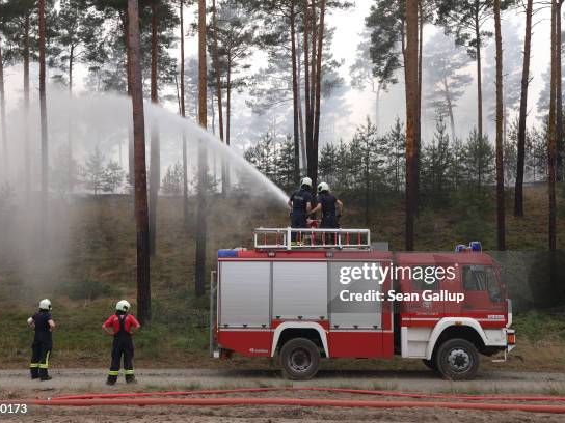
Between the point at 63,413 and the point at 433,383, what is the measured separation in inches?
274

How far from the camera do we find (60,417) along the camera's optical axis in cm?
916

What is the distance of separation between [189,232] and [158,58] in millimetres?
14339

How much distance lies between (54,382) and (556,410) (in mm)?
9229

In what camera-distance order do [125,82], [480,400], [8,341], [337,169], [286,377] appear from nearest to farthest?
[480,400] → [286,377] → [8,341] → [337,169] → [125,82]

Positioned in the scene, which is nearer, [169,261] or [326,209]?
[326,209]

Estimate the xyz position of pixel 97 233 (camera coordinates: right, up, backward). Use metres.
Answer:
(-9.87, -1.19, -33.00)

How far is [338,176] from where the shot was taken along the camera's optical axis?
32314mm

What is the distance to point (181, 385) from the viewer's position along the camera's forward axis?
11714 mm

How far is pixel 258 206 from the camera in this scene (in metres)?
36.9

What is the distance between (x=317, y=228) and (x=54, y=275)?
17.1 meters

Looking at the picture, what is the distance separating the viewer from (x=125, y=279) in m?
26.4

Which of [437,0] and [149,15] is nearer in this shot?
[149,15]

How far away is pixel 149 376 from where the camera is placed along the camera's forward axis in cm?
1312

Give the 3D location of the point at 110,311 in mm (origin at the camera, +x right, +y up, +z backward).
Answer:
(-5897, -3438, -21277)

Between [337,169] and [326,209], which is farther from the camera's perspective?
[337,169]

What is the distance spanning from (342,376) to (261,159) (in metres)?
23.3

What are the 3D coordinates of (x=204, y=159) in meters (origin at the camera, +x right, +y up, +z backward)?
(-2.86, 1.91, -22.70)

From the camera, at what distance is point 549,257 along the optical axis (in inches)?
789

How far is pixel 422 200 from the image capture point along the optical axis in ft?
102

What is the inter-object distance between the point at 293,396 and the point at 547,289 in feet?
41.2

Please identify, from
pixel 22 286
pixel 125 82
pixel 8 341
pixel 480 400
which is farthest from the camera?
pixel 125 82

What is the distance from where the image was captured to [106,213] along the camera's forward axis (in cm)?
3770
